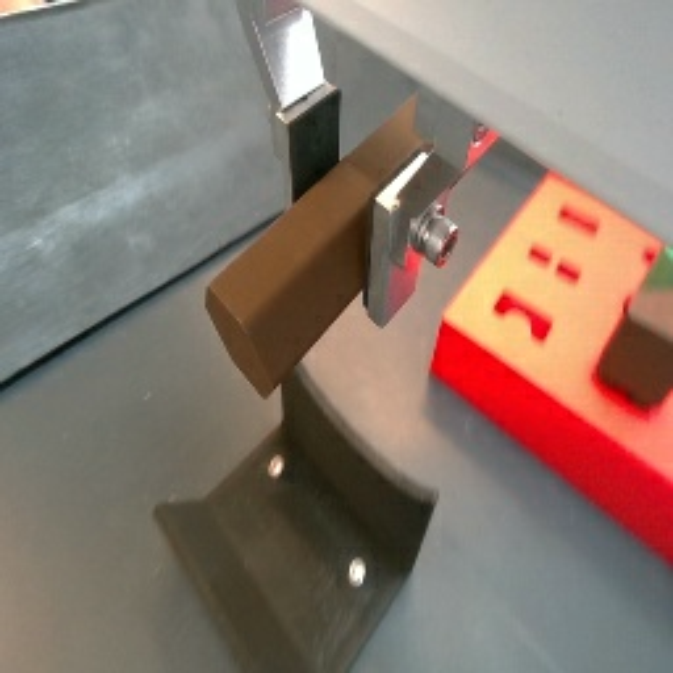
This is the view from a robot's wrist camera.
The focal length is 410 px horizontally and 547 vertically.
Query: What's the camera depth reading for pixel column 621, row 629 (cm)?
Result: 24.6
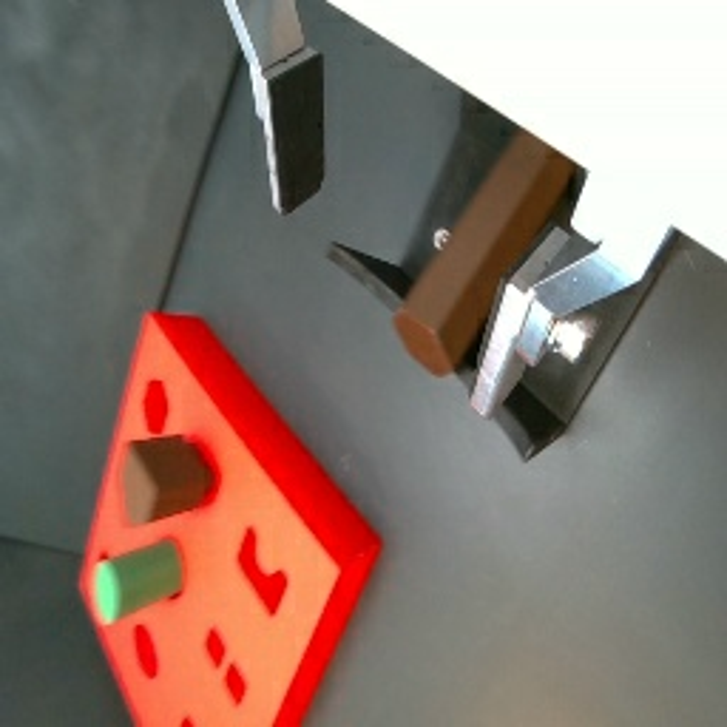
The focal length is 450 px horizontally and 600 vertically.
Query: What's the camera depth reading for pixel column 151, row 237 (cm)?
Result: 40.3
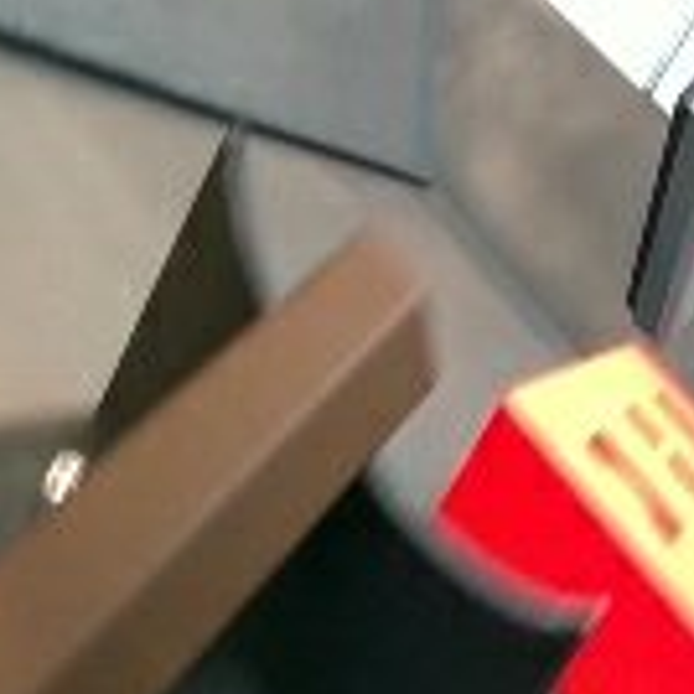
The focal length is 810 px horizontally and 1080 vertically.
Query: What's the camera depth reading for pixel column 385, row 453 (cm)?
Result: 32.0
